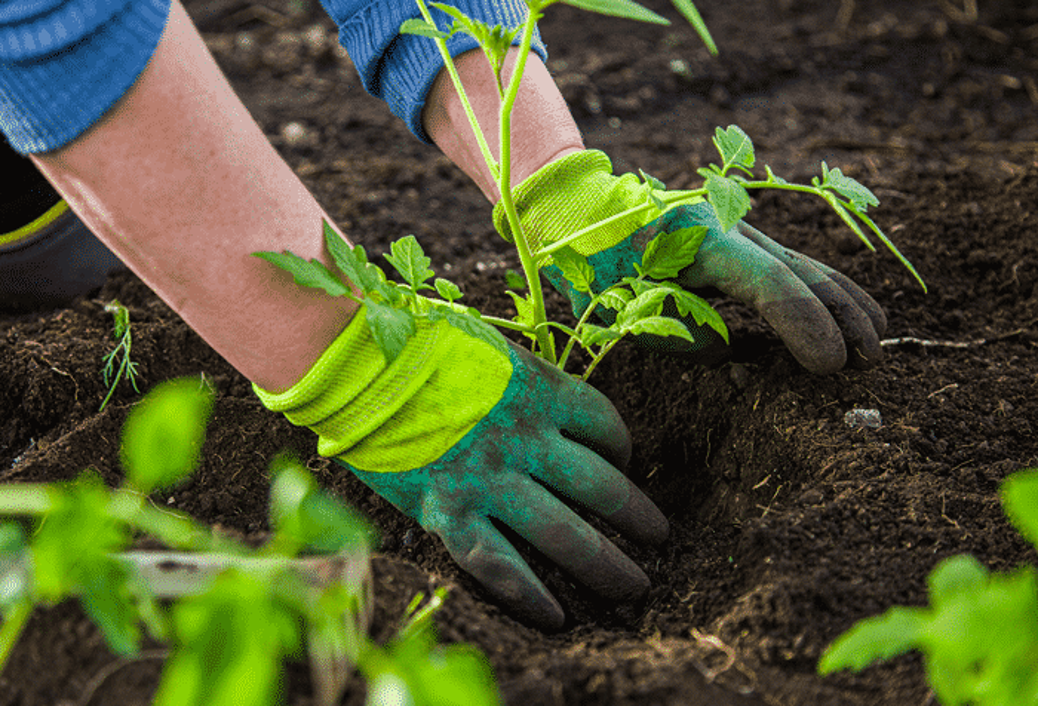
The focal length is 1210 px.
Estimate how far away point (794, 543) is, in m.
0.612
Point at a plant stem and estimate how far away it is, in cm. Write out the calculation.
Location: (507, 195)
Edges: (531, 8), (552, 364)
Apparent span = sqrt((552 - 531)^2 + (364 - 8)^2) = 357 px
Actual span: about 19.4 cm
Distance = focal length * actual span / apparent span = 1210 * 19.4 / 357 = 65.8 cm
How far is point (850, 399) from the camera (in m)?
0.701
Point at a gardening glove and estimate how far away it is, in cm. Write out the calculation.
Location: (481, 456)
Edges: (321, 358), (647, 580)
Apparent span = sqrt((647 - 321)^2 + (580 - 358)^2) = 394 px
Actual span: about 21.1 cm
Distance = focal length * actual span / apparent span = 1210 * 21.1 / 394 = 64.8 cm
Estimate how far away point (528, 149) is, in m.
0.727
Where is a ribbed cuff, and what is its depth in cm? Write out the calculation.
Location: (356, 384)
Edges: (291, 421), (445, 324)
Apparent span = sqrt((445 - 291)^2 + (421 - 324)^2) = 182 px
Actual span: about 9.6 cm
Distance = focal length * actual span / apparent span = 1210 * 9.6 / 182 = 63.8 cm
